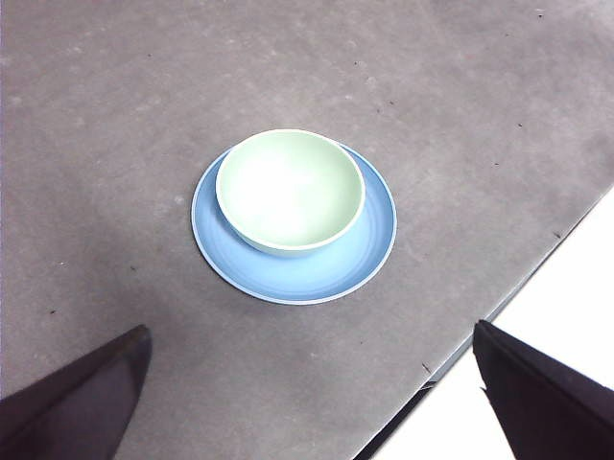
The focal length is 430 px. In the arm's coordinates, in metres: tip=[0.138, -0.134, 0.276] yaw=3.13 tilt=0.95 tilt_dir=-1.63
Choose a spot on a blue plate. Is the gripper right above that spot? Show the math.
Blue plate: pixel (360, 259)
Spot straight below the gripper: (293, 456)
Error right in the image ~ 0.060 m
Error up in the image ~ 0.168 m
Image right, in the arm's axes = (cos(yaw), sin(yaw)) = (cos(3.13), sin(3.13)) = (-1.000, 0.012)
Image up, in the arm's axes = (-sin(yaw), cos(yaw)) = (-0.012, -1.000)
Move = error right * image right + error up * image up = 0.060 * (-1.000, 0.012) + 0.168 * (-0.012, -1.000) = (-0.062, -0.167) m
Target = tip + move = (0.138, -0.134) + (-0.062, -0.167) = (0.076, -0.301) m
Distance to move = sqrt((-0.062)**2 + (-0.167)**2) = 0.178 m
Lined up (within 0.02 m)? 0.178 >= 0.02, so no
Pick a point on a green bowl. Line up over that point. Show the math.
Green bowl: pixel (290, 191)
Spot straight below the gripper: (293, 456)
Error right in the image ~ -0.010 m
Error up in the image ~ 0.244 m
Image right, in the arm's axes = (cos(yaw), sin(yaw)) = (cos(3.13), sin(3.13)) = (-1.000, 0.012)
Image up, in the arm's axes = (-sin(yaw), cos(yaw)) = (-0.012, -1.000)
Move = error right * image right + error up * image up = -0.010 * (-1.000, 0.012) + 0.244 * (-0.012, -1.000) = (0.007, -0.244) m
Target = tip + move = (0.138, -0.134) + (0.007, -0.244) = (0.145, -0.378) m
Distance to move = sqrt(0.007**2 + (-0.244)**2) = 0.244 m
Lined up to begin with (within 0.02 m)? 0.244 >= 0.02, so no
